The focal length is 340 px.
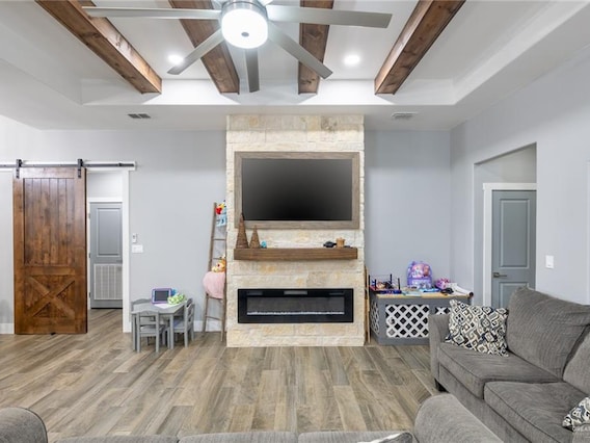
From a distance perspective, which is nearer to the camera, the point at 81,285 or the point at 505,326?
the point at 505,326

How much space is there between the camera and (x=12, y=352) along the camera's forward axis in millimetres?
4061

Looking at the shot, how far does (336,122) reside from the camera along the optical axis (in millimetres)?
4155

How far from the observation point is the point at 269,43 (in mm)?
3047

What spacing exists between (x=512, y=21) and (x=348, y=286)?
2.98 metres

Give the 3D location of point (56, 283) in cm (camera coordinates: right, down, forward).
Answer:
(-323, 84, 469)

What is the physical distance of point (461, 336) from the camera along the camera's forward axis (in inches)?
113

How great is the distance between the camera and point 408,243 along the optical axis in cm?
482

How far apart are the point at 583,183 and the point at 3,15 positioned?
4558 millimetres

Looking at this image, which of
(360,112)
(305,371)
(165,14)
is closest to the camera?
(165,14)

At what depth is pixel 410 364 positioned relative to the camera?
359 centimetres

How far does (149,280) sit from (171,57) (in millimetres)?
2915

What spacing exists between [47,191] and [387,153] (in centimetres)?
472

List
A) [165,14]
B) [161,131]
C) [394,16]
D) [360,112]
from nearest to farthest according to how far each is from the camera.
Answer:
[165,14] < [394,16] < [360,112] < [161,131]

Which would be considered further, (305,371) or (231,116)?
(231,116)

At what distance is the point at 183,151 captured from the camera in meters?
4.76

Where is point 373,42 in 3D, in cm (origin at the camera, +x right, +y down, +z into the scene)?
(69, -157, 299)

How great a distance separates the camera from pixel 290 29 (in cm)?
276

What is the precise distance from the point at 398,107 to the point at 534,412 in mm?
3083

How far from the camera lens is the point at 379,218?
4821mm

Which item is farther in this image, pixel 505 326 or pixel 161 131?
pixel 161 131

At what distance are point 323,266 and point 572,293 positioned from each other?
7.80 feet

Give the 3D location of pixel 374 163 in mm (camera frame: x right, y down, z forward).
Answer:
(1121, -811, 4819)
